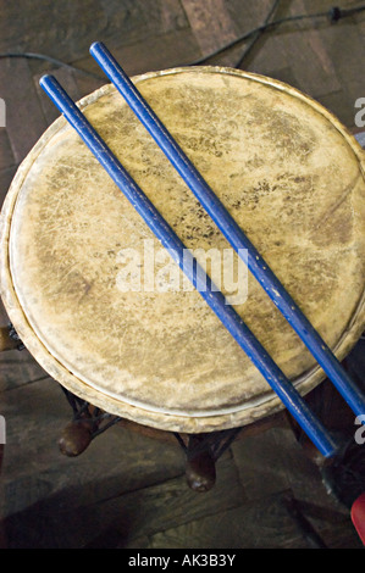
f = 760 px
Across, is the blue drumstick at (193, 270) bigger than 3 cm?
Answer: no
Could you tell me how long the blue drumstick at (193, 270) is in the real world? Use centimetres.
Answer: 40.0 cm
